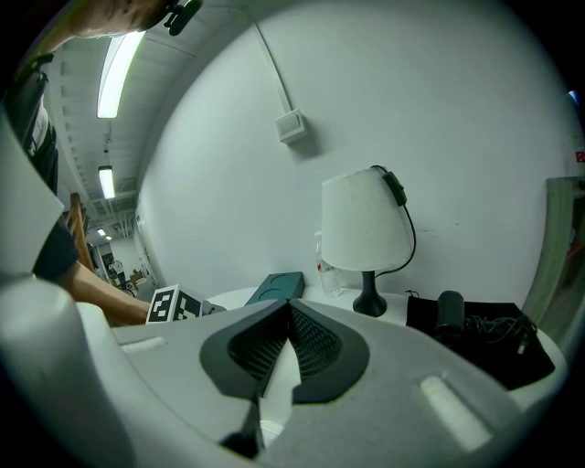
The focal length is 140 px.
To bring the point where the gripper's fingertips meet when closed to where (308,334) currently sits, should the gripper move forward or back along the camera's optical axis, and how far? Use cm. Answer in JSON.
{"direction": "back", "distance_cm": 2.9}

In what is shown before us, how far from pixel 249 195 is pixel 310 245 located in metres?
0.329

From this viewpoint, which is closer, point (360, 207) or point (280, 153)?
point (360, 207)

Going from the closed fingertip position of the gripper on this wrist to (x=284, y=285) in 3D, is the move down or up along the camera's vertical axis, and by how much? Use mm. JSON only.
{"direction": "down", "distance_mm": 144}

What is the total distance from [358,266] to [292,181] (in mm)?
357

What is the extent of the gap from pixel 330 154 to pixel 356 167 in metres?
0.088

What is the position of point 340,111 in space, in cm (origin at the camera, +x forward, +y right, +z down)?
(33.3, 15.5, -37.1)

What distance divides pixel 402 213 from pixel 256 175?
19.69 inches

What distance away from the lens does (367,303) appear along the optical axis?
1.085 feet

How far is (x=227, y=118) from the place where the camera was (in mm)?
515

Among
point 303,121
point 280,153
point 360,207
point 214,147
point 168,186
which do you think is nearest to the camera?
point 360,207

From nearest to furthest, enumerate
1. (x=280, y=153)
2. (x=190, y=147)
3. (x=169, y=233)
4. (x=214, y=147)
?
(x=280, y=153) < (x=214, y=147) < (x=190, y=147) < (x=169, y=233)

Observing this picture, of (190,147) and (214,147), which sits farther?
(190,147)

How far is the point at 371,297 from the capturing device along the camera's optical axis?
1.079 ft

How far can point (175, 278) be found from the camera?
4.940 ft

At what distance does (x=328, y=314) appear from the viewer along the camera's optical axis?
0.266 ft

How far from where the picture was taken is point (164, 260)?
1604 millimetres

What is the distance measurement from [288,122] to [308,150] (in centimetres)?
11.2

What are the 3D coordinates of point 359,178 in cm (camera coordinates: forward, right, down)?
(21.5, 12.0, -9.0)

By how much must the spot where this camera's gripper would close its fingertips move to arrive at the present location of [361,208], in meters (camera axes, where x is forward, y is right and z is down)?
(0.111, 0.128, -0.091)

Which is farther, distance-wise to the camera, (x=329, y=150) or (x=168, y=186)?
(x=168, y=186)

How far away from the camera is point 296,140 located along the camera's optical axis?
414 mm

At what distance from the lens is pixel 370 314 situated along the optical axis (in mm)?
314

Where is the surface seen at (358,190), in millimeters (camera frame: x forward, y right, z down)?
(217, 117, -69)

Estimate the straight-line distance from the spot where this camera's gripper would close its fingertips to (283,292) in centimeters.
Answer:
36.0

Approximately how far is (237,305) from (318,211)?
1.660ft

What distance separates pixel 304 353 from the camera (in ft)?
0.263
